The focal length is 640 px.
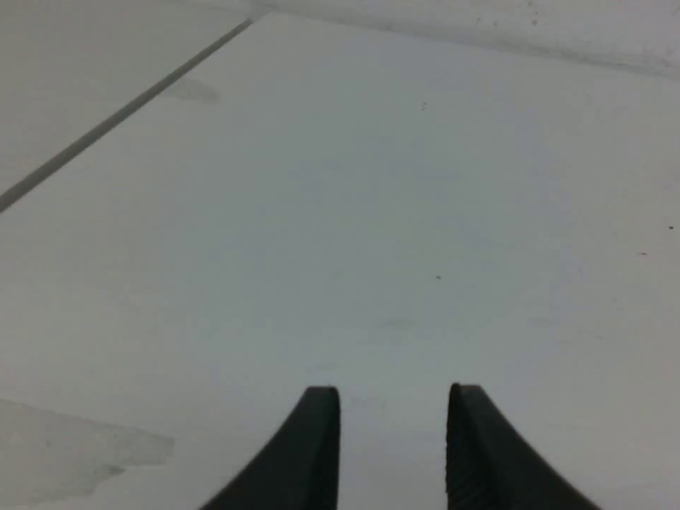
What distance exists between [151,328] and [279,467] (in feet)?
0.850

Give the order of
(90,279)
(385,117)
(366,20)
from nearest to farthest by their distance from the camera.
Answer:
(90,279) → (385,117) → (366,20)

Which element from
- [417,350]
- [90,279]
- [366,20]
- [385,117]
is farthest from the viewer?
[366,20]

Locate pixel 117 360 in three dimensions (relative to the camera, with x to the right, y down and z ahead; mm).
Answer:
(-106, 50, 312)

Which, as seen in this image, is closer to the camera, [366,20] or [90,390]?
[90,390]

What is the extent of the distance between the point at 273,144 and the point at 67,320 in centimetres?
22.9

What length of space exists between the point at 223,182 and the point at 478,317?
0.207 m

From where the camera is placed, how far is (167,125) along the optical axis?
1.707 feet

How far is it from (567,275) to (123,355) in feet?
0.846

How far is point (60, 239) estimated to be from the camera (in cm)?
38.8

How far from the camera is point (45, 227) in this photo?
0.396 m

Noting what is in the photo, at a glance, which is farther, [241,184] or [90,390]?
[241,184]

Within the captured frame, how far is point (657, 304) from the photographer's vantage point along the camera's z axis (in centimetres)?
37.0

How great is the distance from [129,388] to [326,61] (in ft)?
1.500

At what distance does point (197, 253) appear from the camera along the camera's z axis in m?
0.384

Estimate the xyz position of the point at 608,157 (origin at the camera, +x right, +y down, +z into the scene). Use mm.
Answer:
(224, -81, 525)

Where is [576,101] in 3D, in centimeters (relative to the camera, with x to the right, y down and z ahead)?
(23.4, -15.2, 62.5)

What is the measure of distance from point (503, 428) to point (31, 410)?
0.250 meters

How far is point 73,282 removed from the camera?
1.168 feet

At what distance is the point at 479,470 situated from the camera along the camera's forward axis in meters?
0.086

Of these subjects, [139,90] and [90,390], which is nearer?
[90,390]

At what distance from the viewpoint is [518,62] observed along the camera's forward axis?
709mm

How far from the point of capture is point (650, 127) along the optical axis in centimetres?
58.4
